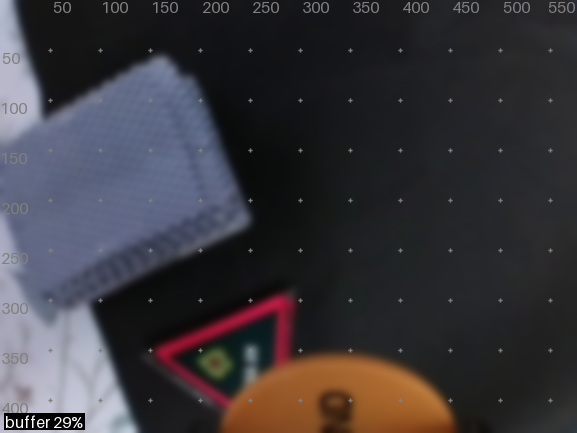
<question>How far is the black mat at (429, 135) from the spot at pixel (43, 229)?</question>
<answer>~0.160 m</answer>
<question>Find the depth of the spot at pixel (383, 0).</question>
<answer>~0.196 m</answer>
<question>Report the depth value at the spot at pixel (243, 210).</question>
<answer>~0.182 m</answer>
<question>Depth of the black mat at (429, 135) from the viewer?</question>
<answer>~0.196 m</answer>
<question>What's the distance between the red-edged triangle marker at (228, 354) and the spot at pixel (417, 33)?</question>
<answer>~0.152 m</answer>
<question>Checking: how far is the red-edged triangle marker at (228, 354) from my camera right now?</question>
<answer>~0.202 m</answer>
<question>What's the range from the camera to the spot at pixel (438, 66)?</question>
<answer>~0.195 m</answer>
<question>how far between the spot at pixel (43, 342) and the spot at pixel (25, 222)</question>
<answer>~0.060 m</answer>
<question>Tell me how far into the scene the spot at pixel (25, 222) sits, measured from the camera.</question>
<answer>~0.191 m</answer>
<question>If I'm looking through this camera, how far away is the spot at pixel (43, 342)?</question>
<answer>~0.215 m</answer>
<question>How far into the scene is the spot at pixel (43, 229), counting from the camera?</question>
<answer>~0.190 m</answer>
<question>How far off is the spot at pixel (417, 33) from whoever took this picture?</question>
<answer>~0.195 m</answer>
